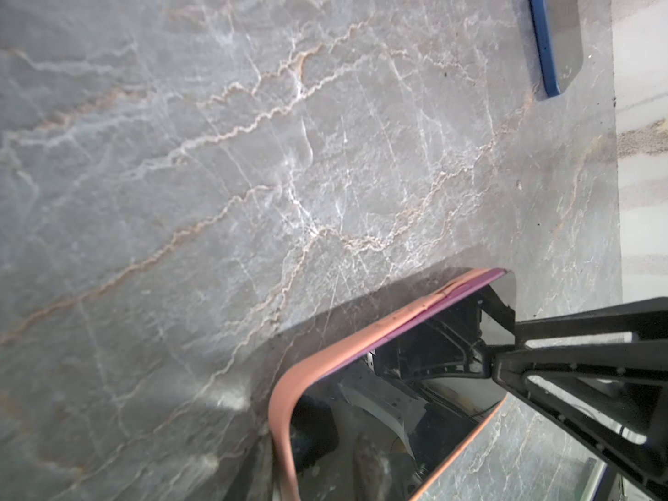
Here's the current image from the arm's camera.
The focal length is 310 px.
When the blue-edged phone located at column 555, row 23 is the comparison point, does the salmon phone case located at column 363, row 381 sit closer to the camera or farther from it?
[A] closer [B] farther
[A] closer
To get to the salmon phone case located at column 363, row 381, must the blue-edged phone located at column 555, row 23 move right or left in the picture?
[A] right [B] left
[B] left
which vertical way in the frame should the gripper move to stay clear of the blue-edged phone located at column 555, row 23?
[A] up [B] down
[B] down
